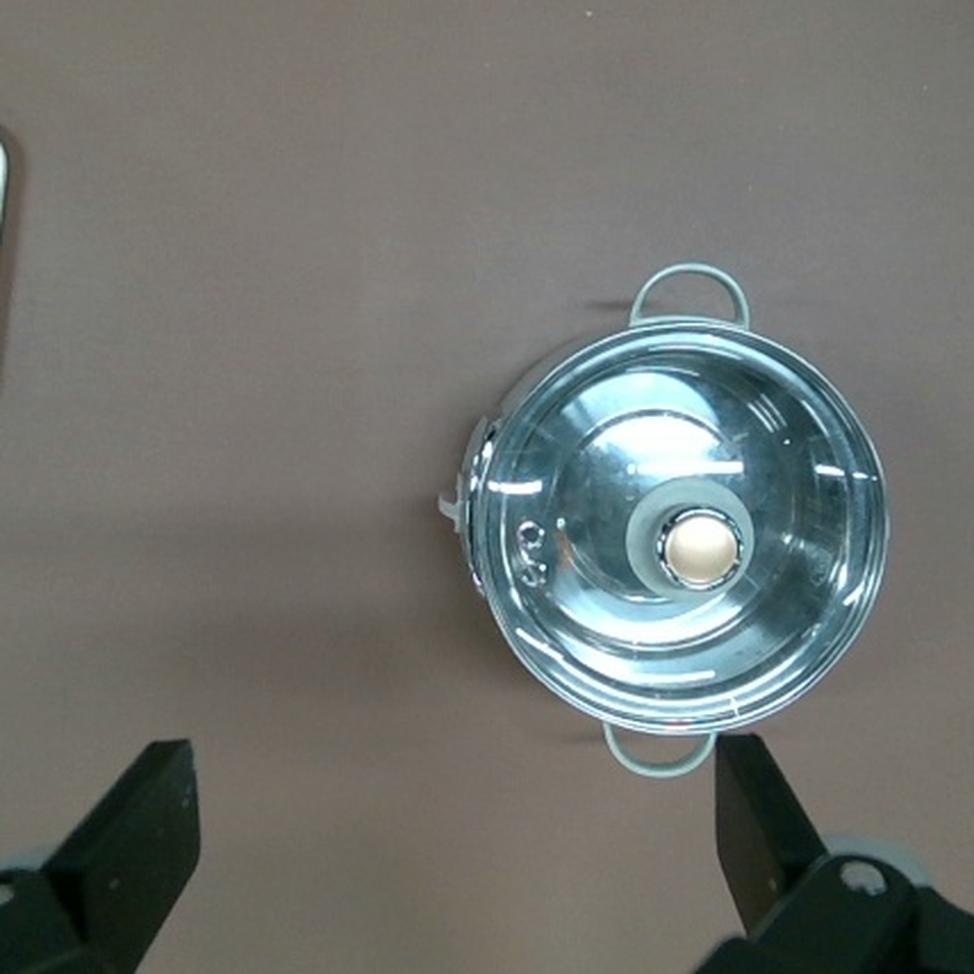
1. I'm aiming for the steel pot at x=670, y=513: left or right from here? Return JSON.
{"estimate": "right"}
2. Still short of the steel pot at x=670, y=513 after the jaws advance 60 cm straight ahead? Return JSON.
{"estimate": false}
